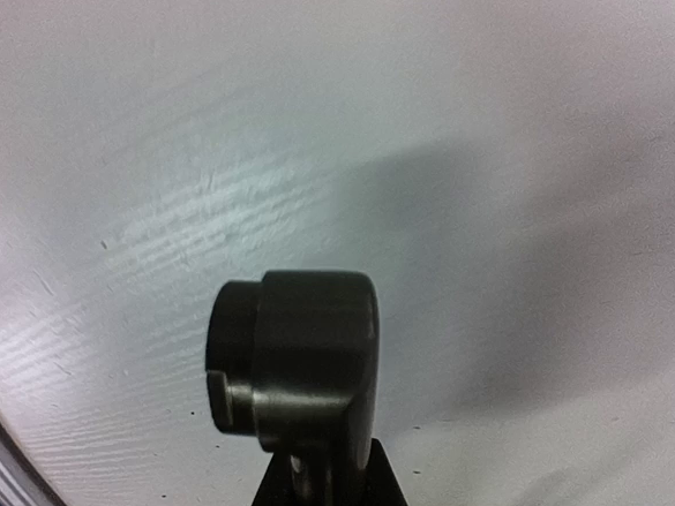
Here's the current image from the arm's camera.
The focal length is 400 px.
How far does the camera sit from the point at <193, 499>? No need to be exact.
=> 0.15 metres
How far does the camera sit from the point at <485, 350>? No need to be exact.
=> 0.12 metres
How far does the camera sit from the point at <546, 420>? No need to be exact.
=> 0.13 metres
